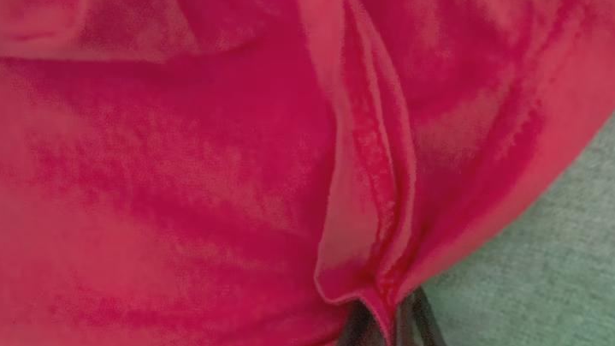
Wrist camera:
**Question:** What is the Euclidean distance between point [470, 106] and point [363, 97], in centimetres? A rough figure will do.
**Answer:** roughly 2 centimeters

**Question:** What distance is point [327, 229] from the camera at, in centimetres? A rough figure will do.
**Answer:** roughly 8 centimeters

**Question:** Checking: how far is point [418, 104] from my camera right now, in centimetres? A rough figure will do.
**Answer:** roughly 8 centimeters

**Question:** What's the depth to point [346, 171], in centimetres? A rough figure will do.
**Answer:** roughly 8 centimeters

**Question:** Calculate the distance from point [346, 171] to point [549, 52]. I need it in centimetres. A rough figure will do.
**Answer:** roughly 4 centimeters

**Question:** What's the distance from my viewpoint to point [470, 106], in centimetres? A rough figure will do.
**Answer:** roughly 8 centimeters

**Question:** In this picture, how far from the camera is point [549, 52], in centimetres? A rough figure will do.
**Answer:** roughly 7 centimeters

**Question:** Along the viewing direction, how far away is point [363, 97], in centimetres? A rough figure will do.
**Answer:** roughly 8 centimeters

